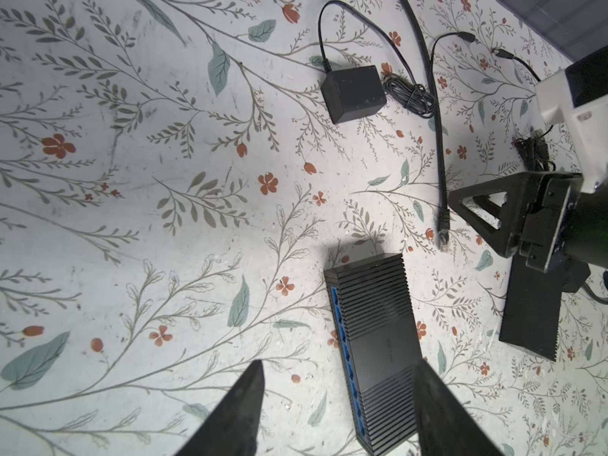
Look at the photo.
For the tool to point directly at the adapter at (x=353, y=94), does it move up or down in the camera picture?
Up
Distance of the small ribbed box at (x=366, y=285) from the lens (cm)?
Approximately 20.9 cm
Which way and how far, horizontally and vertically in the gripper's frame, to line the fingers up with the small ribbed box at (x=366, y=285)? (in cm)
Right 2.6 cm, then down 4.5 cm
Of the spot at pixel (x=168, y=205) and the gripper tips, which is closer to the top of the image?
The spot at pixel (x=168, y=205)
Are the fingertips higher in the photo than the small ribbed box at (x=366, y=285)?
No
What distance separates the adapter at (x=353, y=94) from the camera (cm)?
Approximately 22.3 cm
